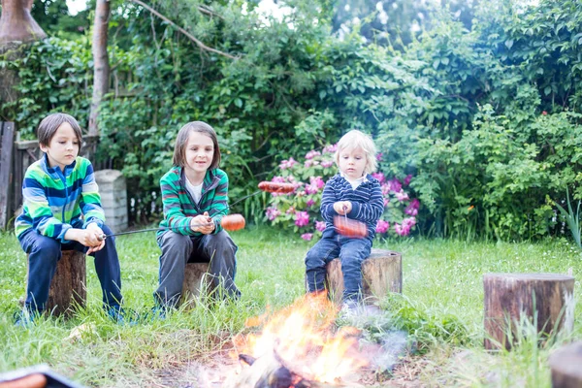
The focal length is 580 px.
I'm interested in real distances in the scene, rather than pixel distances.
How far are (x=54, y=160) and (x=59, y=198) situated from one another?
230 mm

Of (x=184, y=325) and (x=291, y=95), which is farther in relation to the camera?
(x=291, y=95)

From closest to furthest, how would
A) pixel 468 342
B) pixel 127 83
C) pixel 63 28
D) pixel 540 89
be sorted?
pixel 468 342, pixel 540 89, pixel 127 83, pixel 63 28

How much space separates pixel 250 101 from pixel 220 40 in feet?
3.19

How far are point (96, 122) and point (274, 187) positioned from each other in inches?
211

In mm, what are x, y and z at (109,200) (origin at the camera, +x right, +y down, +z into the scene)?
(-2251, 78, 7164)

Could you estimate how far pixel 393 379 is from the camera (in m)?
2.63

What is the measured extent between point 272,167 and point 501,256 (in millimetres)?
3261

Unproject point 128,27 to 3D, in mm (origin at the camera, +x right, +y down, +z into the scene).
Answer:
(-2163, -2215, 7707)

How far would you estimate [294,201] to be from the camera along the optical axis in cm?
649

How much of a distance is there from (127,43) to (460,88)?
7.01 metres

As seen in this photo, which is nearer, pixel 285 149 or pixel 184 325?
pixel 184 325

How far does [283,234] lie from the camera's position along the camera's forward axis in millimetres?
6922

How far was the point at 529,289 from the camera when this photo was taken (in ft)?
8.06

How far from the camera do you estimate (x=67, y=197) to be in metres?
3.49

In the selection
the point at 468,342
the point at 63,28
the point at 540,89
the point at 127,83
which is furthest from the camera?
the point at 63,28

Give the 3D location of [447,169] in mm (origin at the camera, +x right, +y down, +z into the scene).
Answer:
(1751, -276, 6469)

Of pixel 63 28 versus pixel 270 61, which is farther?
pixel 63 28

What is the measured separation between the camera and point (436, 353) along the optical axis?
2713mm

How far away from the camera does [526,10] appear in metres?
6.46

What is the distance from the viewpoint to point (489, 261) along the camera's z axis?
5180mm

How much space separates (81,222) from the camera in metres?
3.55

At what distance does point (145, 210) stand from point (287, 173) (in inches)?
91.7
